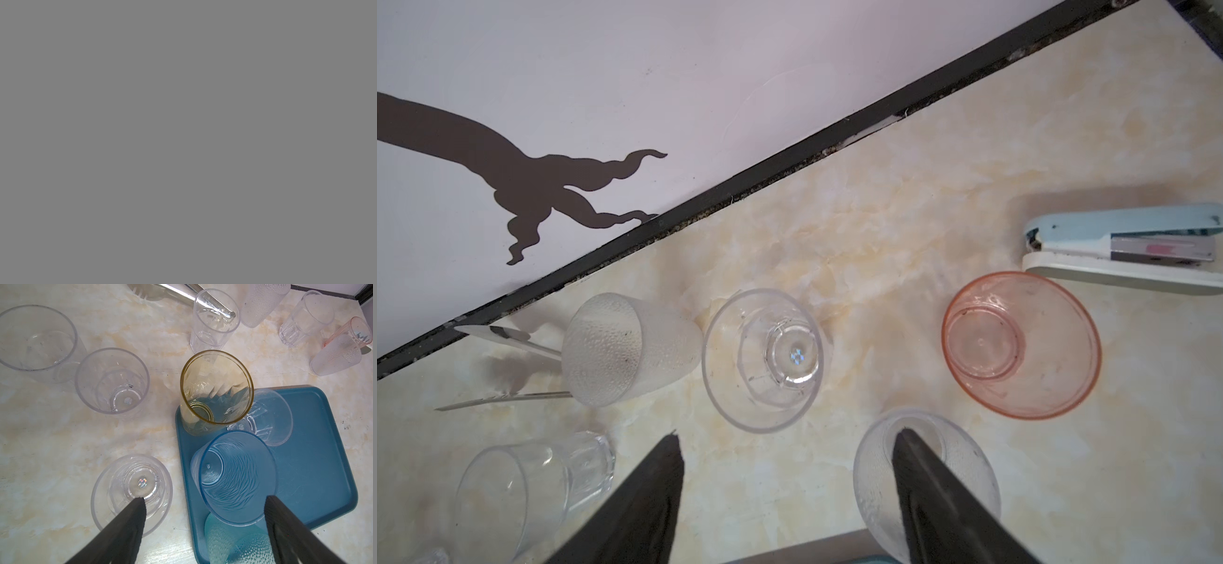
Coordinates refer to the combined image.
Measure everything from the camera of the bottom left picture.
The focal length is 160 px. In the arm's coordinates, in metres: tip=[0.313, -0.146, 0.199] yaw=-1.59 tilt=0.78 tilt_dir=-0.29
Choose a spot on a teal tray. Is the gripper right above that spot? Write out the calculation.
Teal tray: at (316, 453)
Where the gripper would land: (175, 480)
Error right in the picture ≈ 0.312 m
Error up in the picture ≈ 0.047 m
Picture right, in the arm's axes = (cos(yaw), sin(yaw)) = (cos(-1.59), sin(-1.59)) = (-0.019, -1.000)
Picture up, in the arm's axes = (-sin(yaw), cos(yaw)) = (1.000, -0.019)
Move = error right * picture right + error up * picture up = 0.312 * (-0.019, -1.000) + 0.047 * (1.000, -0.019) = (0.041, -0.313) m
Goal = tip + move = (0.313, -0.146) + (0.041, -0.313) = (0.354, -0.459) m
Length of the move = sqrt(0.041^2 + (-0.313)^2) = 0.316 m
Lined up (within 0.02 m)? 0.316 >= 0.02, so no
